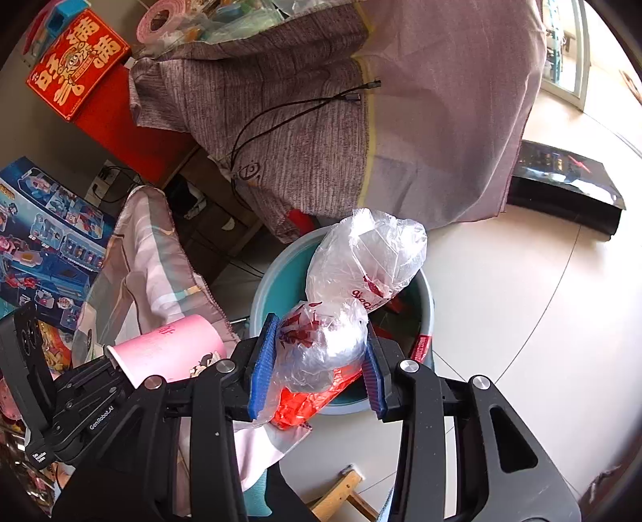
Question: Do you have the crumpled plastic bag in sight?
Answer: yep

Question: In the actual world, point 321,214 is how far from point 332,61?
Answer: roughly 31.5 cm

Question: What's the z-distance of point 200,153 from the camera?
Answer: roughly 56.7 cm

